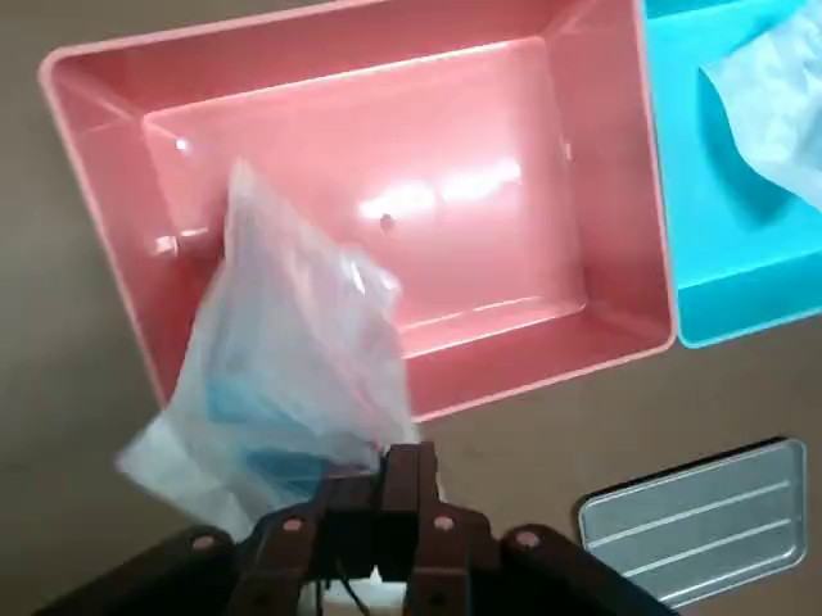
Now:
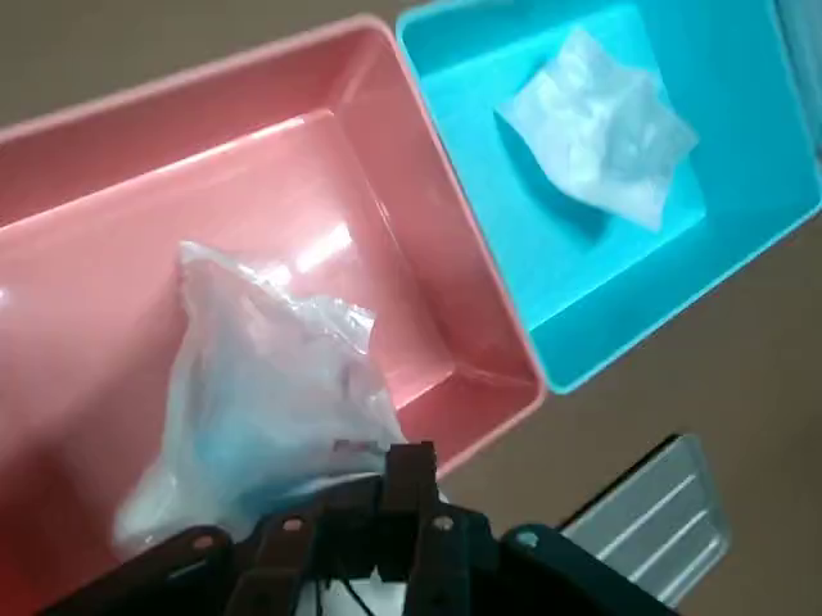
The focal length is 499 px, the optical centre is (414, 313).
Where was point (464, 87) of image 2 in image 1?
[677, 38]
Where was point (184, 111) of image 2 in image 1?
[429, 17]
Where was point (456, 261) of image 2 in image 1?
[626, 207]
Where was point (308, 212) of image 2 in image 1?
[496, 133]
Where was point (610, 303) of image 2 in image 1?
[760, 289]
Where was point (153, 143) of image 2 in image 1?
[392, 41]
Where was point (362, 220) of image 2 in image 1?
[541, 151]
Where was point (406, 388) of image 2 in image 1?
[537, 314]
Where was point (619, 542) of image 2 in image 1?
[691, 516]
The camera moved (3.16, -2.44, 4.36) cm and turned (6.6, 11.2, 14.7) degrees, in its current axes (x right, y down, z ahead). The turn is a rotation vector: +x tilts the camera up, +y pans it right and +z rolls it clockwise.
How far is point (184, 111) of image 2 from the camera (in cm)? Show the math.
In image 1: (429, 17)
Lens distortion: small
Corrected for the turn = (429, 17) rotated by (-6.6, -11.2, -14.7) degrees = (267, 101)
Parallax in x = 267 − 184 = 83 px
Pixels from centre = 267 − 414 = -147 px
Depth = (focal length × move right − pixels from centre × move ahead) ÷ parallax = (499 × 3.16 − (-147) × 4.36) ÷ 83 = (1576.84 − (-640.92)) ÷ 83 = 2217.76 ÷ 83 = 26.7 cm
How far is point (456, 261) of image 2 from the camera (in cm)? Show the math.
In image 1: (626, 207)
Lens distortion: small
Corrected for the turn = (626, 207) rotated by (-6.6, -11.2, -14.7) degrees = (493, 235)
Parallax in x = 493 − 456 = 37 px
Pixels from centre = 493 − 414 = 79 px
Depth = (focal length × move right − pixels from centre × move ahead) ÷ parallax = (499 × 3.16 − 79 × 4.36) ÷ 37 = (1576.84 − 344.44) ÷ 37 = 1232.4 ÷ 37 = 33.3 cm
